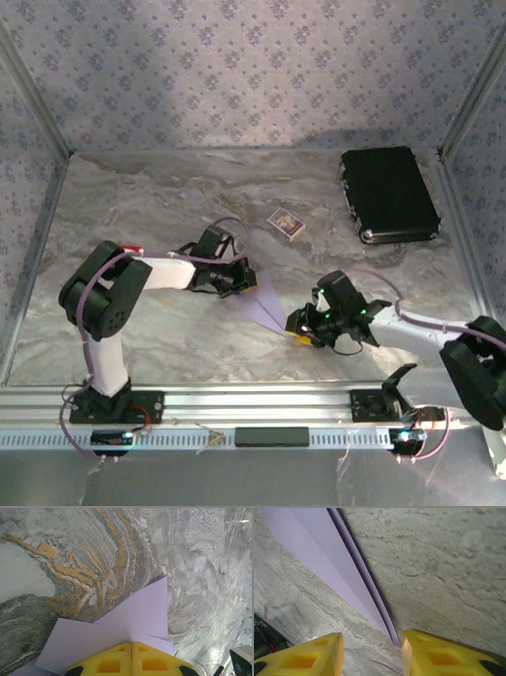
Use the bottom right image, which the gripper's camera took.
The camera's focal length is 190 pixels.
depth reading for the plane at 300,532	12.9 cm
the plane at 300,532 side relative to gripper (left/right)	Left
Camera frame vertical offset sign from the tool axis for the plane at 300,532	Up
